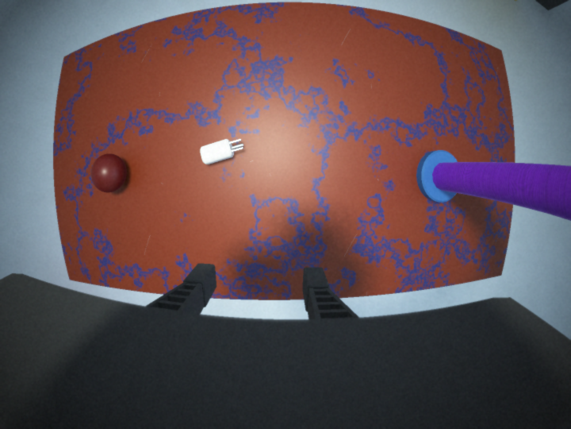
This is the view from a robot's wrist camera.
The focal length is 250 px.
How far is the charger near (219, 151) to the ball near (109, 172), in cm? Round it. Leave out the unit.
19
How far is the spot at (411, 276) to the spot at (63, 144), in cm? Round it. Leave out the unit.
76
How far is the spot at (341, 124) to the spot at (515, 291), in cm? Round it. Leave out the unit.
177
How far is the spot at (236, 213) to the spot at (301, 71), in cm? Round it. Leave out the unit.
25
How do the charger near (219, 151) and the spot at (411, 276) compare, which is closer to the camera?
charger near (219, 151)
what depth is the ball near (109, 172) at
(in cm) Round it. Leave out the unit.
32
